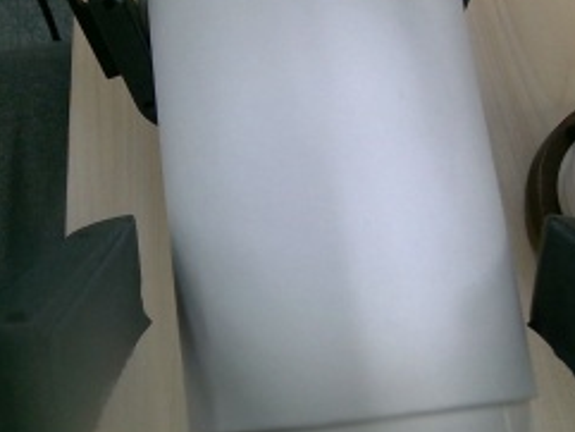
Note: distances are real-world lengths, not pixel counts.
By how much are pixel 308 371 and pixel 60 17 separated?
117.7 cm

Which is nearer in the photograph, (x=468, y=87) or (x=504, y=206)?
(x=468, y=87)

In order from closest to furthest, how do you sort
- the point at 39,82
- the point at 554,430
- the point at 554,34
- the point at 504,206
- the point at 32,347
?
1. the point at 32,347
2. the point at 554,430
3. the point at 504,206
4. the point at 554,34
5. the point at 39,82

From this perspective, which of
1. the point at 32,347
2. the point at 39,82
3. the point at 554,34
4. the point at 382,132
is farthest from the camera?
the point at 39,82

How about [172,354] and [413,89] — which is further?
[172,354]

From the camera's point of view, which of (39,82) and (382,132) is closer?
(382,132)

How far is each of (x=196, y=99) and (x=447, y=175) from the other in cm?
4.6

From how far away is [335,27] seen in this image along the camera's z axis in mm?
88

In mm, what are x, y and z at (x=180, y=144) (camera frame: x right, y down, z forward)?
(-20, -13, 96)

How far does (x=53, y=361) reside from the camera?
64mm

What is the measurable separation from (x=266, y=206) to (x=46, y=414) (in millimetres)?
42

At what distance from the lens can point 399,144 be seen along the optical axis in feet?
0.280

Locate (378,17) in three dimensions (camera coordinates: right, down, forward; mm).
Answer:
(16, -34, 89)

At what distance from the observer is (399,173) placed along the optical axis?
0.084m

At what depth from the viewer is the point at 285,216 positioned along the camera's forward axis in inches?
3.26

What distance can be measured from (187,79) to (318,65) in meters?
0.025

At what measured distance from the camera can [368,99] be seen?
86 mm

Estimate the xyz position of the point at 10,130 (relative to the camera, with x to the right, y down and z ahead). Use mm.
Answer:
(-171, -53, 319)

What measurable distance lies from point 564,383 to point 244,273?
0.184 metres

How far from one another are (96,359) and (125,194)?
0.175 metres

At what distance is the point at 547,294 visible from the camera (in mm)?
93

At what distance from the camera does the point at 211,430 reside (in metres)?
0.083

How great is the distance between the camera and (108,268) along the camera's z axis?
8.0 cm
